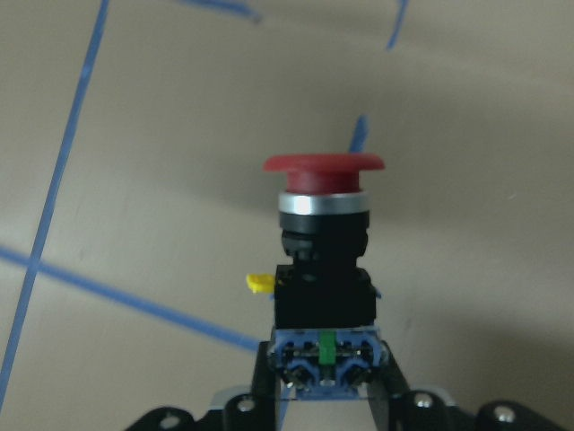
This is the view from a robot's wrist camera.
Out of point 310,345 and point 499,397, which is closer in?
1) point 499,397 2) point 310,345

2) point 310,345

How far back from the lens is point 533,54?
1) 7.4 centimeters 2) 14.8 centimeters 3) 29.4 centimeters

3) 29.4 centimeters

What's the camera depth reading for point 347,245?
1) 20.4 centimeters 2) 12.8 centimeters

2) 12.8 centimeters

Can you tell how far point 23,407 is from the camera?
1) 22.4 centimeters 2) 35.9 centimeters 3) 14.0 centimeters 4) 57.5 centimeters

2) 35.9 centimeters

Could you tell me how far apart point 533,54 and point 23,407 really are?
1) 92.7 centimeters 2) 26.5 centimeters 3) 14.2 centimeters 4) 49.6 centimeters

4) 49.6 centimeters

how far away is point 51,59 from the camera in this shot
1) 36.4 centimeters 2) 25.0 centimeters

1) 36.4 centimeters

